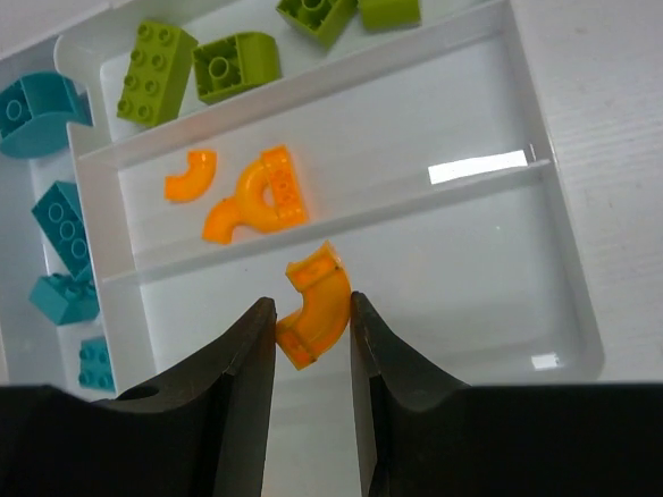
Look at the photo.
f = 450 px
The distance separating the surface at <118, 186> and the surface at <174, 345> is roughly 12 centimetres.
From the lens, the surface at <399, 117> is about 25 centimetres away.
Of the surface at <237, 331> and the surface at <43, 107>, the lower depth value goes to the surface at <237, 331>.
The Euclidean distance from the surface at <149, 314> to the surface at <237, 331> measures 22 centimetres.
